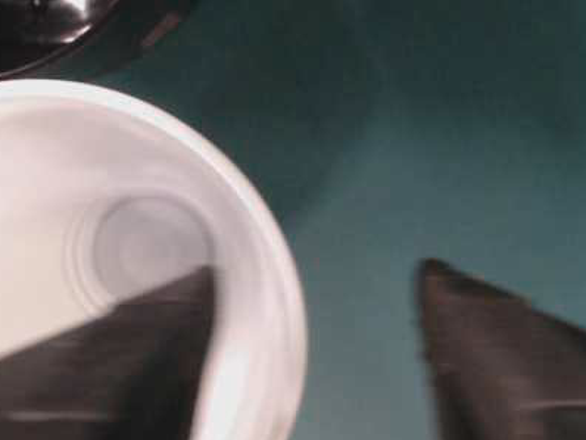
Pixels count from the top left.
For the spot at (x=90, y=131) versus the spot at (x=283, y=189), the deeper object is the spot at (x=283, y=189).
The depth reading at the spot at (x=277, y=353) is sixteen centimetres.
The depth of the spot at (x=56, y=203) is twenty-one centimetres.
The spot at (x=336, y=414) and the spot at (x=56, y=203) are eight centimetres apart.
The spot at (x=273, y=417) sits fifteen centimetres from the camera.
